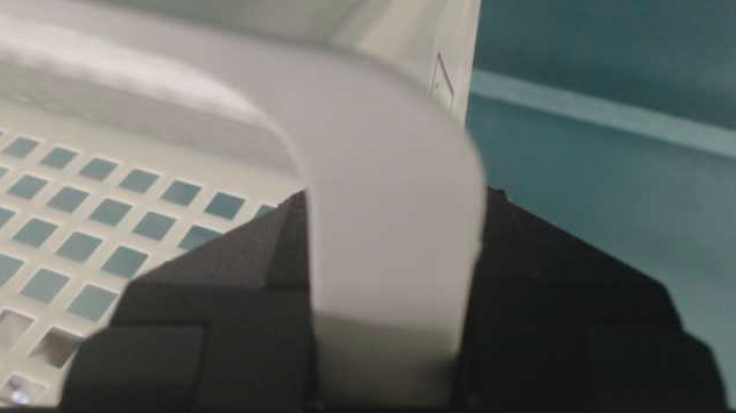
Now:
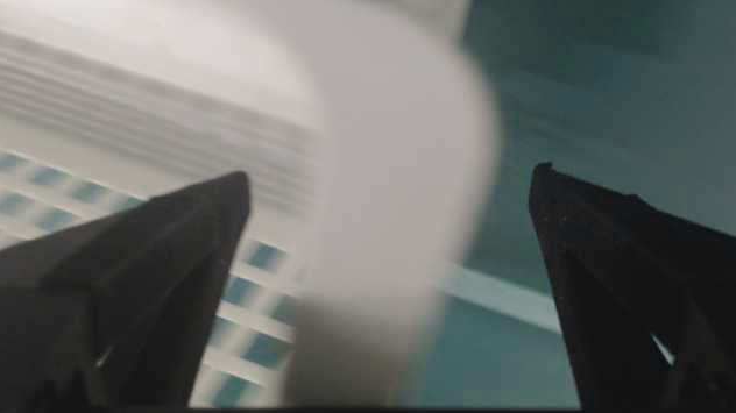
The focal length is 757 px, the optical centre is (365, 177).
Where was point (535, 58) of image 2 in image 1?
out of view
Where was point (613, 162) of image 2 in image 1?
out of view
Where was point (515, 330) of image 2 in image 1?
[590, 121]
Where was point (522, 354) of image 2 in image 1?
[595, 139]
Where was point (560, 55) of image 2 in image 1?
out of view
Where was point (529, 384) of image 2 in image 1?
[599, 163]
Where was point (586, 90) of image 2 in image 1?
out of view
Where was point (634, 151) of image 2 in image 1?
out of view
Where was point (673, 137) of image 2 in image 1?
out of view
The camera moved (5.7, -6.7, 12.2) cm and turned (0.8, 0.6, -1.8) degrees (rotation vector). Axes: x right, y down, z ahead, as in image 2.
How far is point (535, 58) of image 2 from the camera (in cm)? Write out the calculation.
In image 1: out of view, so can't triangulate
Depth ~ 19.2 cm
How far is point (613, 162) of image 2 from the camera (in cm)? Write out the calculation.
In image 1: out of view, so can't triangulate
Depth ~ 20.1 cm
